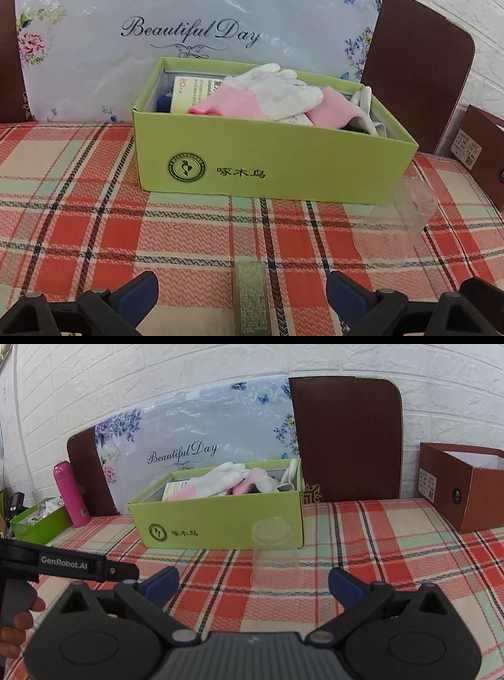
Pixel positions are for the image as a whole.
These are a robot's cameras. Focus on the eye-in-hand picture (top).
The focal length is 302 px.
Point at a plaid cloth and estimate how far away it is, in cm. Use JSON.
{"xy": [43, 187], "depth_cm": 27.0}
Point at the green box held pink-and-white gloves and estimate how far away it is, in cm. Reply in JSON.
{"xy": [266, 97], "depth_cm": 29.2}
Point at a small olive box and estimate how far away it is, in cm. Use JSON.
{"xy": [251, 306], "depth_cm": 19.6}
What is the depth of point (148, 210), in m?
0.273
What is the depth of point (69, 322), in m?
0.082
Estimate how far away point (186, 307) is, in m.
0.211
